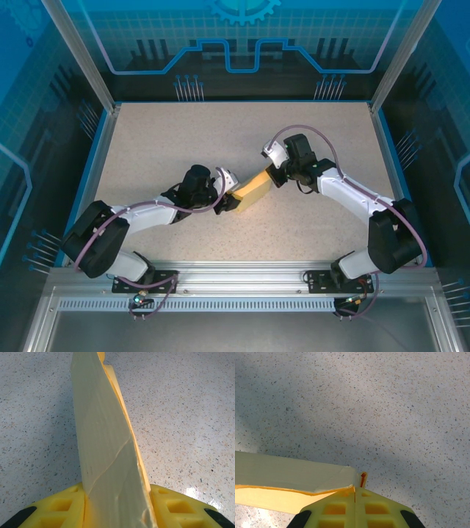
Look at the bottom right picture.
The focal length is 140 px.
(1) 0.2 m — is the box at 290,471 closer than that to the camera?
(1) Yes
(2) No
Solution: (1) Yes
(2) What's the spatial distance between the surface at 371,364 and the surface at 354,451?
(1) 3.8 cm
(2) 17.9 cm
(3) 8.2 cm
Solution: (2) 17.9 cm
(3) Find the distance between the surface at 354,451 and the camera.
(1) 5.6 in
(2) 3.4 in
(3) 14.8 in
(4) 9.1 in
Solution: (4) 9.1 in
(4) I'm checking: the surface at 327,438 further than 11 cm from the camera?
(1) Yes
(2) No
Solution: (1) Yes
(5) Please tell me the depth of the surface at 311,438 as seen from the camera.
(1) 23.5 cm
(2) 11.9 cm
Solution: (1) 23.5 cm
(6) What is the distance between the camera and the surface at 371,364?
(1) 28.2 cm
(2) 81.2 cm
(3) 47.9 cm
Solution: (1) 28.2 cm
